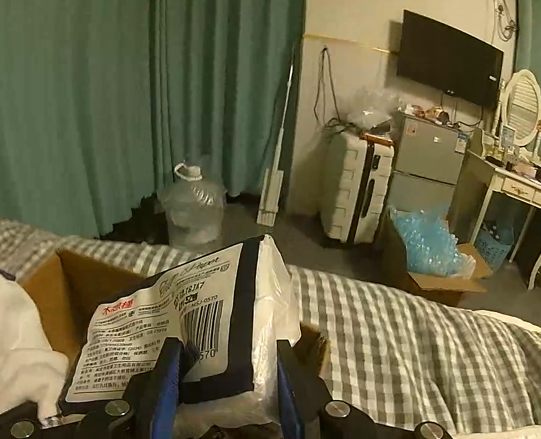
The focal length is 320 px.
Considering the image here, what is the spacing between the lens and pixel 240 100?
1.906 m

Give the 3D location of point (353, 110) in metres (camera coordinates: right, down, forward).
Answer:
(0.506, -0.660, 1.822)

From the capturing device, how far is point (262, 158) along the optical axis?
2069 millimetres

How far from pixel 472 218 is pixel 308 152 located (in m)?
1.108

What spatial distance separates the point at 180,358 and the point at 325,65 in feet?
6.372

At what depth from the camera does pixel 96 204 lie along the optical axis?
1.444 m

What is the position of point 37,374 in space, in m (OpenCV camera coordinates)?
(-0.105, 0.068, 0.105)

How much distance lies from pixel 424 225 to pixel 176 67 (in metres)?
1.663

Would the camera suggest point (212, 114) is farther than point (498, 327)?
Yes

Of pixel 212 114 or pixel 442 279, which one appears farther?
pixel 212 114

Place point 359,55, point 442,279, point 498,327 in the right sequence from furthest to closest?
point 359,55
point 442,279
point 498,327

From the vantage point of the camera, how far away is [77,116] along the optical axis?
3.865ft

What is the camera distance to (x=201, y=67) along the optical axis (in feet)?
6.039

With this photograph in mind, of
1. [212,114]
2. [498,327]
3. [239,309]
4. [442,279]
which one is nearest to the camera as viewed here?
[239,309]

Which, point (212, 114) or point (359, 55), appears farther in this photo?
point (212, 114)

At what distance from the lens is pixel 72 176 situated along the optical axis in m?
1.201

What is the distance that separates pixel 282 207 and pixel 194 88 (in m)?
0.973

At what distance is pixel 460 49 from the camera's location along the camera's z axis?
1502 mm

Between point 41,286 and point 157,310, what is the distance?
145 millimetres

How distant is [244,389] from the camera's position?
8.7cm

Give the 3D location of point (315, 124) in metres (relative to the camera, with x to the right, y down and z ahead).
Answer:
(0.281, -0.586, 1.906)

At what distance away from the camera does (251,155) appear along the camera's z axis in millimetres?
2083

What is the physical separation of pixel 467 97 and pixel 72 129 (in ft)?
7.081
